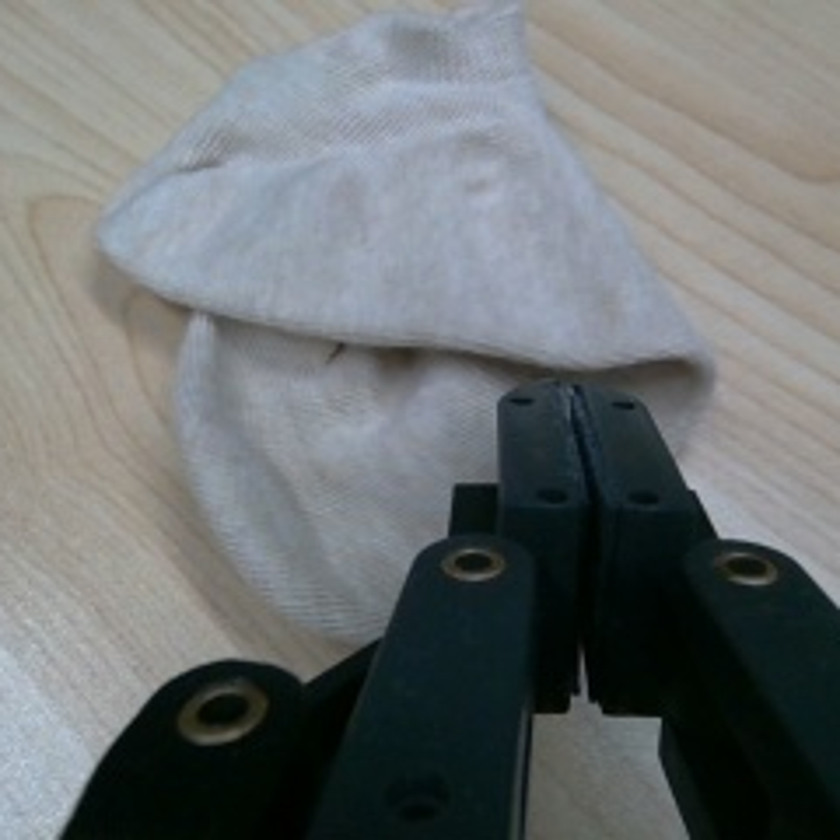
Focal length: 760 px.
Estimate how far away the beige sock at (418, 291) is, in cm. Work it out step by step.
Actual size ≈ 7.7 cm
Edge pixels: (179, 422), (600, 193)
Size in the image = sqrt((600 - 179)^2 + (422 - 193)^2) = 479 px
Distance = focal length * actual size / size in the image = 760 * 7.7 / 479 = 12.2 cm
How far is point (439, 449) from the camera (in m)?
0.10
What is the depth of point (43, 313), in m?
0.13
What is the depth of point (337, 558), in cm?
9.3
